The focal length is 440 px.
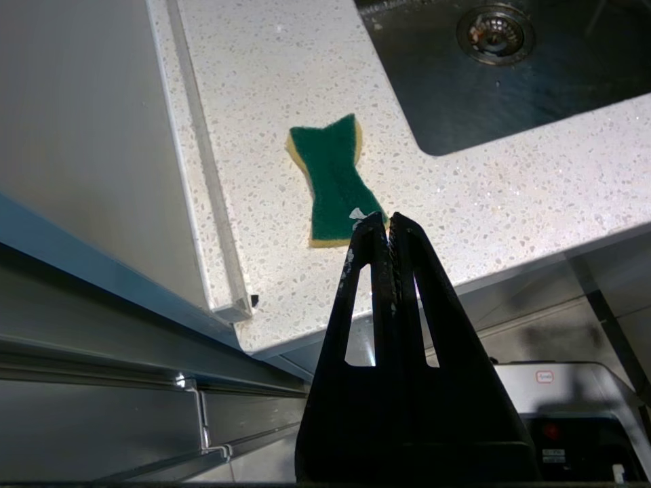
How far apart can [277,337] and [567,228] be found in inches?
8.61

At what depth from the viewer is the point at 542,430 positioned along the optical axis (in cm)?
80.9

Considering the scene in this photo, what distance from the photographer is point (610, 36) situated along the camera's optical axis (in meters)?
0.64

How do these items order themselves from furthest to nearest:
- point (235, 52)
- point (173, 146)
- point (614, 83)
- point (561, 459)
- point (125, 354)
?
point (561, 459)
point (614, 83)
point (235, 52)
point (173, 146)
point (125, 354)

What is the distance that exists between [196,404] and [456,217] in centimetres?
23.6

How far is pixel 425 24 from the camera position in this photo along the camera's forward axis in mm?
672

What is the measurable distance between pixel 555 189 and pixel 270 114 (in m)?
0.23

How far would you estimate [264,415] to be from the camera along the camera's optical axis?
0.49 m

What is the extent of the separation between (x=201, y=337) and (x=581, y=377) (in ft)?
2.67

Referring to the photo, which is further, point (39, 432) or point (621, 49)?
point (621, 49)

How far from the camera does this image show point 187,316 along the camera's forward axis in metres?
0.25

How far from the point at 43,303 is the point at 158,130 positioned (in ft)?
0.48

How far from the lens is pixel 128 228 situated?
0.20 meters

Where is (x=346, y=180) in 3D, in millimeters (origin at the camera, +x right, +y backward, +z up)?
(15, -326, 47)

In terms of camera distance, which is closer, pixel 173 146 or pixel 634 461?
pixel 173 146

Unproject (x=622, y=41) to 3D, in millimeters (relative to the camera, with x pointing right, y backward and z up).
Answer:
(441, -631, 301)

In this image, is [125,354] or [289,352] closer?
[125,354]

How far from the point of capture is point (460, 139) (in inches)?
23.40

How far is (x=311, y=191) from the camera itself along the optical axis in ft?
1.10

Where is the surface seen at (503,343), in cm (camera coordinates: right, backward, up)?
(42.5, -102.9, -23.8)

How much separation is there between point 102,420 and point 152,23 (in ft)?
0.97

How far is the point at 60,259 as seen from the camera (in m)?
0.16

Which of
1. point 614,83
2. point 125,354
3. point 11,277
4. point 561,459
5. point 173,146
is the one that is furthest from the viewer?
point 561,459
